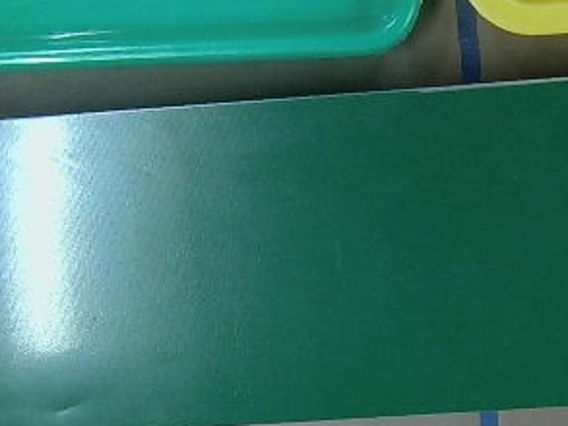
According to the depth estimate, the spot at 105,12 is 489 mm from the camera.
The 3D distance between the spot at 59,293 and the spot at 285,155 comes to 125 mm.
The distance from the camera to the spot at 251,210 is 417 mm.
